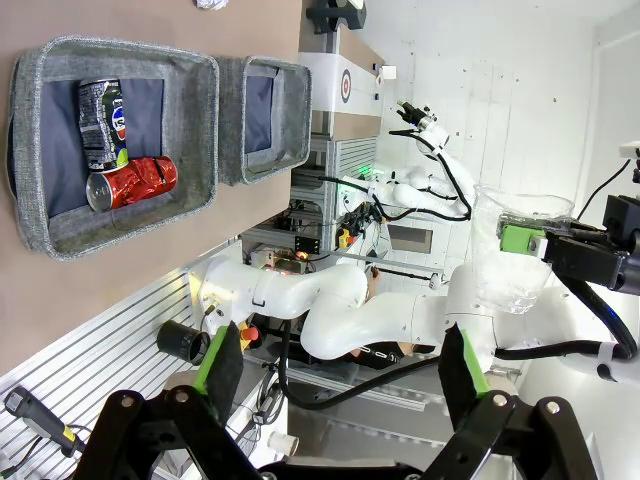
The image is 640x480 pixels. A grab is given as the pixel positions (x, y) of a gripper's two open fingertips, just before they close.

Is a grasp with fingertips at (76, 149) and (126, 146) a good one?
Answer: Yes

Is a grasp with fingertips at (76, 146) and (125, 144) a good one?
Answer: Yes

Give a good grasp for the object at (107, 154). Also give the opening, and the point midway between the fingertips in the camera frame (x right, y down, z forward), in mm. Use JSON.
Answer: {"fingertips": [[76, 170], [127, 141]], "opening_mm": 85, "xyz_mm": [-265, -109, 374]}

